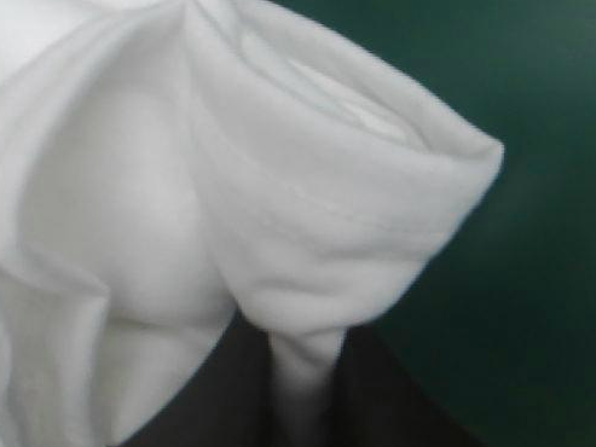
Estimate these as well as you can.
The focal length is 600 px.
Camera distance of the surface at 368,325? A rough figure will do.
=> 11 cm
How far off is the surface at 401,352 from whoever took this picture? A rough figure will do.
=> 12 cm
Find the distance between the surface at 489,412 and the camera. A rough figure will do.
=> 12 cm
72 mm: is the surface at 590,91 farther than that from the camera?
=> yes
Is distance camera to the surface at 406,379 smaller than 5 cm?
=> no
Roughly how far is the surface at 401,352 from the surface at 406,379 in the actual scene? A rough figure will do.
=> 3 cm
